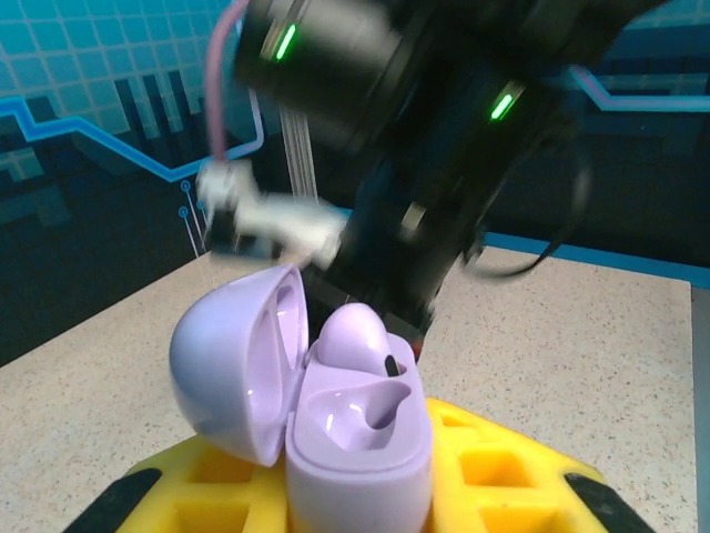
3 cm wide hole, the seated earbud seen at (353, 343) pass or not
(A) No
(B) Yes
B

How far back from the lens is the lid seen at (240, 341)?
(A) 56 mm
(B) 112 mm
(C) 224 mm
A

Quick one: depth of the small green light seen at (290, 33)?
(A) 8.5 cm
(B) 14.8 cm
B

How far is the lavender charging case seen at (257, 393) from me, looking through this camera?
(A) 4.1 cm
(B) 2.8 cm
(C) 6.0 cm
C

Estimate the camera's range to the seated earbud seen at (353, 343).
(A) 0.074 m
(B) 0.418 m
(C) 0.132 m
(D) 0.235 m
A

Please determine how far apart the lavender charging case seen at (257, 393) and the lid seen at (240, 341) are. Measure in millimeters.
9 mm

